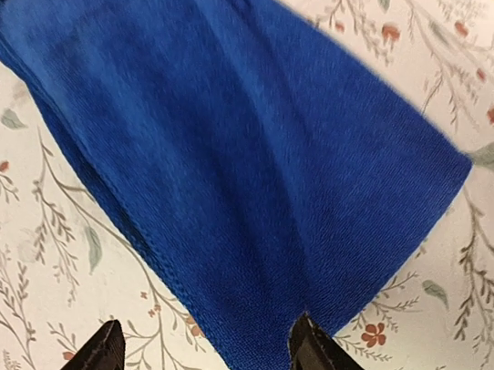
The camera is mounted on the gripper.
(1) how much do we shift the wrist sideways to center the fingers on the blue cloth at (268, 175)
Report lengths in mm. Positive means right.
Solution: +27
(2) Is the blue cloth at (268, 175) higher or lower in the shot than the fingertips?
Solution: Higher.
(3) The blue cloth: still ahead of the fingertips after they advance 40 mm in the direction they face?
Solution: Yes.
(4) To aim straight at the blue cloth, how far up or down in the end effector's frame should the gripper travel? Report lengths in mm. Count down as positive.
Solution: -30
